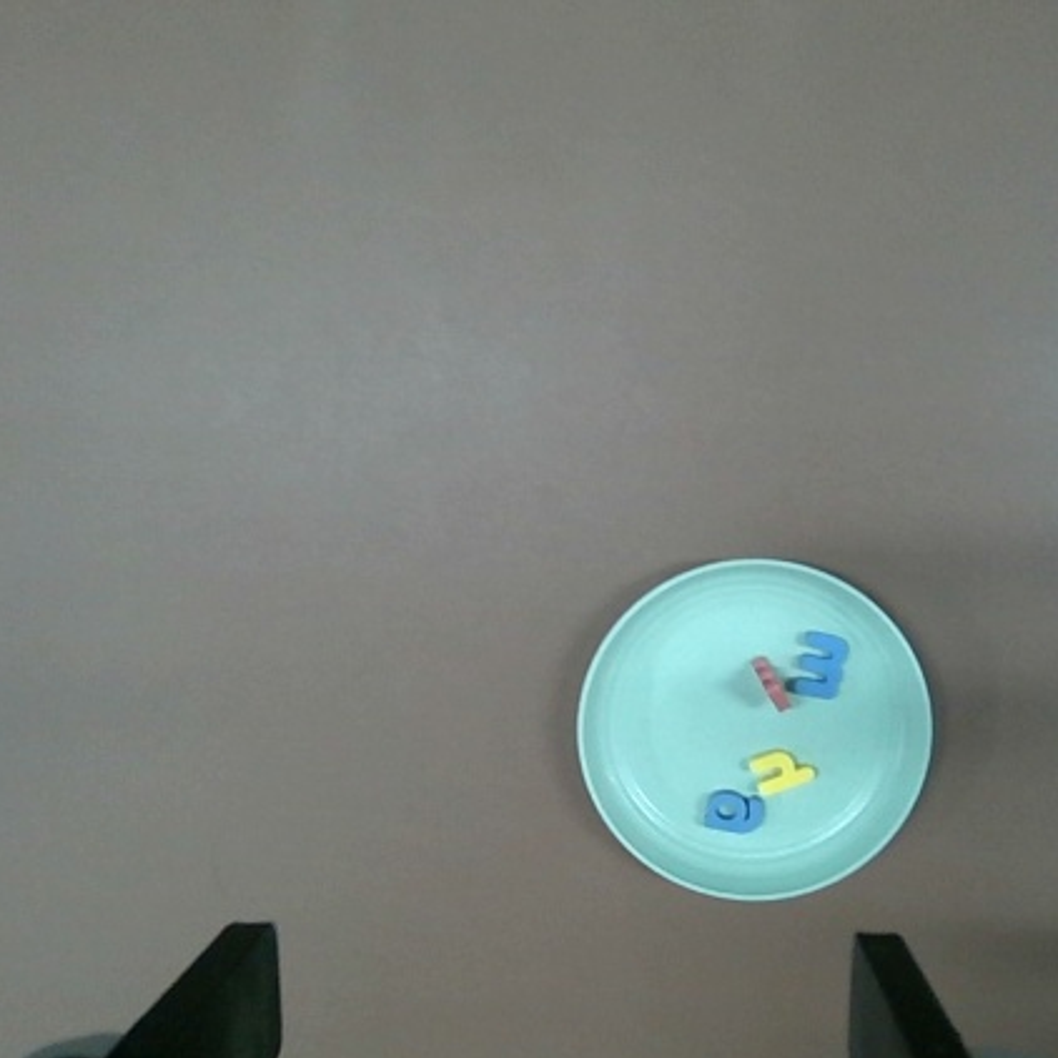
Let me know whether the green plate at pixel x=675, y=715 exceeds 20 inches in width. nope
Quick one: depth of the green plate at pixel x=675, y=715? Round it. about 58 centimetres
